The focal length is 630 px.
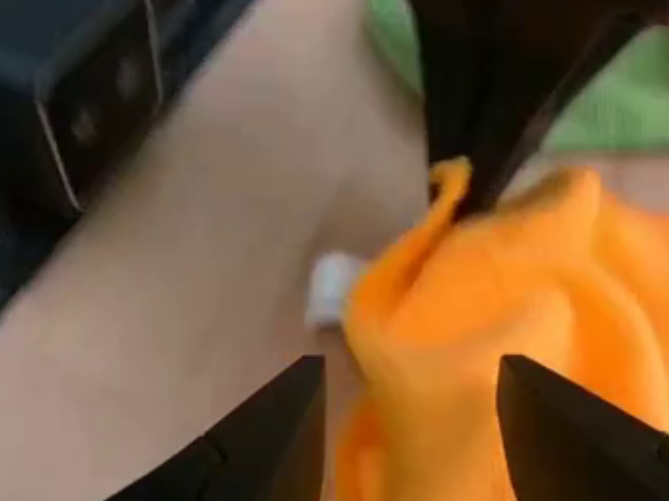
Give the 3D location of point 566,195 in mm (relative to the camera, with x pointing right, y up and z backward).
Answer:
(65, 15, -176)

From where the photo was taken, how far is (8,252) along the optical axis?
0.529ft

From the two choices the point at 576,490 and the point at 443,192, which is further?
the point at 443,192

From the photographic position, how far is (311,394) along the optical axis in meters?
0.087

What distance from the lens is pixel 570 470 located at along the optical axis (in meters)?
0.077

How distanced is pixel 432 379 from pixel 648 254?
0.296 feet

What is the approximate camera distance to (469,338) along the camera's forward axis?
141 millimetres

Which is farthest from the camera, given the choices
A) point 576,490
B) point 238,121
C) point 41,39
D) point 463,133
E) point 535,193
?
point 238,121

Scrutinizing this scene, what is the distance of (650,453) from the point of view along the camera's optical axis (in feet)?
0.223

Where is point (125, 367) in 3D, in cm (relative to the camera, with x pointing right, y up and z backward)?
(-5.1, -2.9, -15.5)

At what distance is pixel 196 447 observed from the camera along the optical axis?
0.234 feet

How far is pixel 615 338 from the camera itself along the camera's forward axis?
157 millimetres

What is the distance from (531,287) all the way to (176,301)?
0.090 meters

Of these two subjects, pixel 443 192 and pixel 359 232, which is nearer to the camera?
pixel 443 192

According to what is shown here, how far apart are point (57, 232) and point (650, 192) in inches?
7.79

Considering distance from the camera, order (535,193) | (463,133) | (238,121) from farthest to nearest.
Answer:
(238,121)
(535,193)
(463,133)

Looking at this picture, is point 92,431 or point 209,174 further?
point 209,174

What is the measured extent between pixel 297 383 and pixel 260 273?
8.8 centimetres

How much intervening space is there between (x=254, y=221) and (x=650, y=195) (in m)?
0.145

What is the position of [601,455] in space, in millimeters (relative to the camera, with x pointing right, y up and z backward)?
(30, -23, -69)

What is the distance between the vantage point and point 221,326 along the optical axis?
0.544ft

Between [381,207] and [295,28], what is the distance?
79 millimetres

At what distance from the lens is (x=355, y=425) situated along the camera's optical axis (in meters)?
0.148
